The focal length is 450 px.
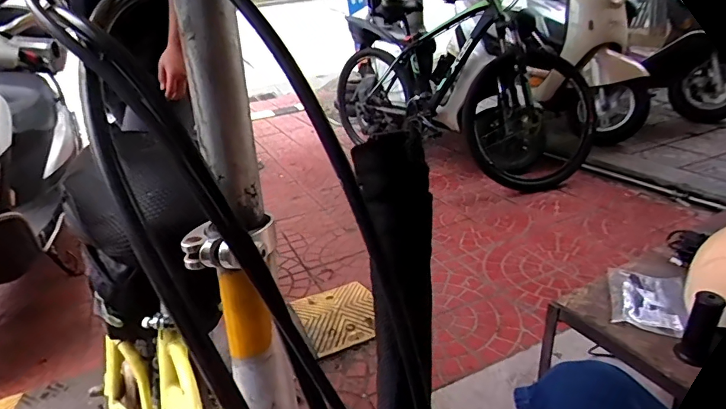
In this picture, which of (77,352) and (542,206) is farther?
(542,206)

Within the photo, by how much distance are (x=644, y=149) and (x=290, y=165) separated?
77.56 inches

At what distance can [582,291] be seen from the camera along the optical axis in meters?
0.831

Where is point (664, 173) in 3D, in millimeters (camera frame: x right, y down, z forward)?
(1423, -147, 2133)

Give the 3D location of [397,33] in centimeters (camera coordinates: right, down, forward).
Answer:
(20.0, -98.6, 261.0)

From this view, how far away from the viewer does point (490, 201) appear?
82.82 inches

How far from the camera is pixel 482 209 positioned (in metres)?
2.031

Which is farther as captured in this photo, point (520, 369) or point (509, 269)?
point (509, 269)

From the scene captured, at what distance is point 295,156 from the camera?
9.324ft

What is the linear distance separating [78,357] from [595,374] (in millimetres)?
1639

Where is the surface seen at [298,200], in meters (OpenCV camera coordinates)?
(-0.315, -0.022, 2.219)

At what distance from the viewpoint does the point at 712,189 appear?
194.7 cm

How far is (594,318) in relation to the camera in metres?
0.776

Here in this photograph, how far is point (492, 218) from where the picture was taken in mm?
1940

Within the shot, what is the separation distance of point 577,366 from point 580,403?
0.176 ft

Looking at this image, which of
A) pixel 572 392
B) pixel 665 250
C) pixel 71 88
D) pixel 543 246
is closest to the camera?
pixel 572 392

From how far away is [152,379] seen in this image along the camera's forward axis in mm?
749

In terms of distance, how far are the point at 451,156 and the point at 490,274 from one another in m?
1.056

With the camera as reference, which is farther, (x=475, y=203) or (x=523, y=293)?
(x=475, y=203)

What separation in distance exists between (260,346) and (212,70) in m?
0.159

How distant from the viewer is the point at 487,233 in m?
1.809

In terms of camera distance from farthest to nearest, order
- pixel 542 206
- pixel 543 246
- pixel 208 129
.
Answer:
pixel 542 206
pixel 543 246
pixel 208 129

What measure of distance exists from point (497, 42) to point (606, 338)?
1891 mm
